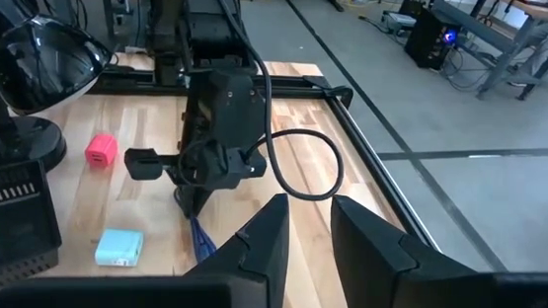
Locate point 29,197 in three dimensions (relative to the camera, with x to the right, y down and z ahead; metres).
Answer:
(-0.326, 0.059, 0.437)

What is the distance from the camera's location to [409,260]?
6.1cm

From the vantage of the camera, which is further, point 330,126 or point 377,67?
point 377,67

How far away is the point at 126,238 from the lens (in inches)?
15.61

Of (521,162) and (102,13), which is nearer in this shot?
(521,162)

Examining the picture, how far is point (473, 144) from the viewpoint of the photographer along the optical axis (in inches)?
91.80

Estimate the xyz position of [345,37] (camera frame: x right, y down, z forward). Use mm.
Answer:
(790, -1297, 3537)

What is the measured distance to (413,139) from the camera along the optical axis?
2241 mm

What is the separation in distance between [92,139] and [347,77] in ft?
8.322

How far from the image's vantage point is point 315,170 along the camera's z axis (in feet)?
1.911

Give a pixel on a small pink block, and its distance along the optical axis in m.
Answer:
(101, 150), 0.489 m

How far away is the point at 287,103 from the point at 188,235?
15.79 inches

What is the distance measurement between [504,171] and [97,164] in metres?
2.478

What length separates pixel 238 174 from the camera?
1.141 feet

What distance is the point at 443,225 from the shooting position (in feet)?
5.526

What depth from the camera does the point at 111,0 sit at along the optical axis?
2506 millimetres

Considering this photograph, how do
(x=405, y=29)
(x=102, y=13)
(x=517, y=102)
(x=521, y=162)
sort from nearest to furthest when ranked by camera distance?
1. (x=521, y=162)
2. (x=102, y=13)
3. (x=517, y=102)
4. (x=405, y=29)

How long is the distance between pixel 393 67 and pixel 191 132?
3141mm
